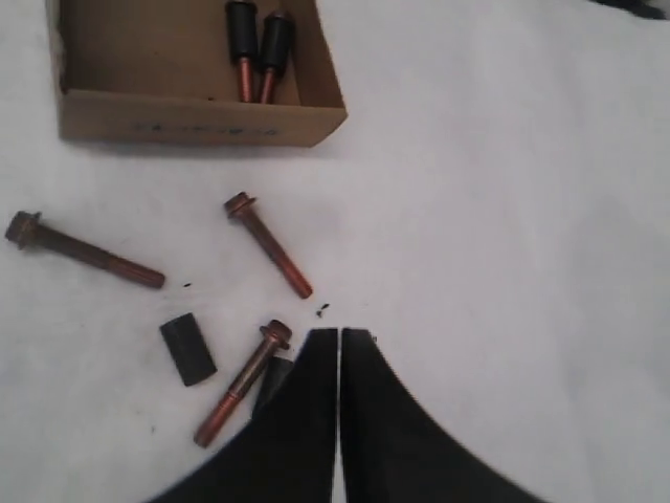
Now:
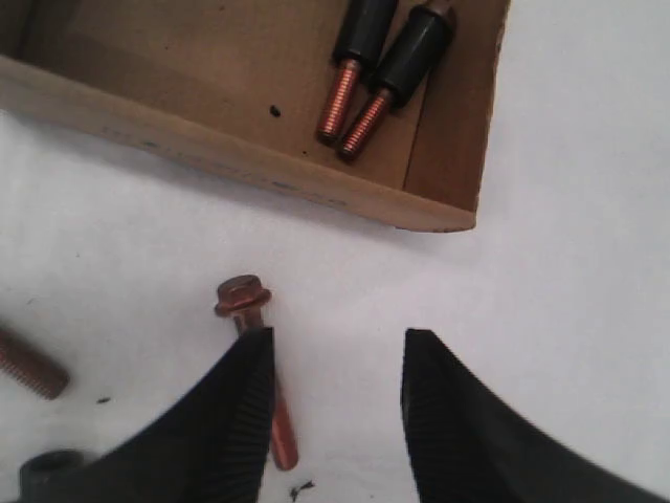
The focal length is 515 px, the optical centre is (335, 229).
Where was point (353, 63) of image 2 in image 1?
[244, 58]
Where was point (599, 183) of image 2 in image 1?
[418, 88]
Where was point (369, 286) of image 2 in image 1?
[307, 184]
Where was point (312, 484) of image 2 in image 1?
[327, 304]
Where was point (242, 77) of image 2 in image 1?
[185, 88]
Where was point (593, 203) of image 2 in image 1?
[419, 101]
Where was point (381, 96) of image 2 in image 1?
[269, 72]
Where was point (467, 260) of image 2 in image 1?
[358, 154]
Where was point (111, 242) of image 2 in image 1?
[153, 198]
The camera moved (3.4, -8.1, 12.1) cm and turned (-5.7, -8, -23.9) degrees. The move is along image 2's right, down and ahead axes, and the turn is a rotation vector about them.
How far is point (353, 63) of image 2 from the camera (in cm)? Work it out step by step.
Same point in image 1: (244, 58)
Lens distortion: small
Corrected for the turn = (244, 58) rotated by (5.7, 8, 23.9) degrees = (403, -7)
Disparity in y = -7 - 63 = -70 px
Pixels from centre = -7 - 229 = -236 px
Depth = (focal length * move down - pixels from centre * move ahead) / disparity = (515 * (-8.1) - (-236) * 12.1) / (-70) = (-4171.5 - (-2855.6)) / (-70) = -1315.9 / (-70) = 18.8 cm
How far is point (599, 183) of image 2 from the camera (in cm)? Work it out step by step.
Same point in image 1: (418, 88)
Lens distortion: small
Corrected for the turn = (418, 88) rotated by (5.7, 8, 23.9) degrees = (561, 91)
Disparity in y = 91 - 183 = -92 px
Pixels from centre = 91 - 229 = -138 px
Depth = (focal length * move down - pixels from centre * move ahead) / disparity = (515 * (-8.1) - (-138) * 12.1) / (-92) = (-4171.5 - (-1669.8)) / (-92) = -2501.7 / (-92) = 27.2 cm
